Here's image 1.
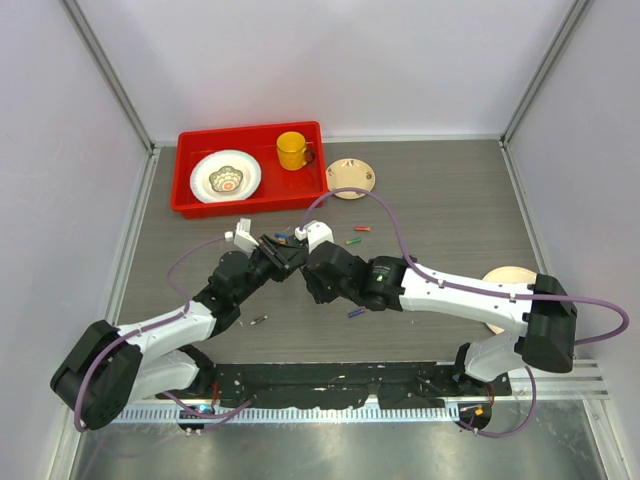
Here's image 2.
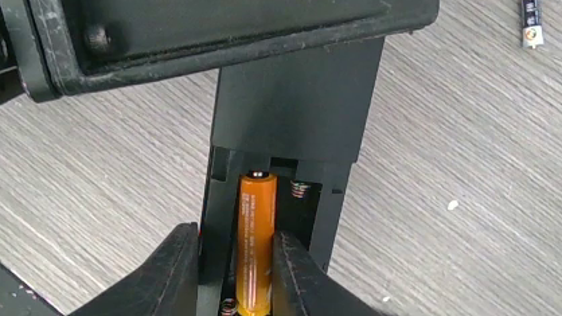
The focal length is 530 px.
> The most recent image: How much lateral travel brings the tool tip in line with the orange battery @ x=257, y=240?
To line the gripper up with the orange battery @ x=257, y=240, it needs to move 6 mm to the right.
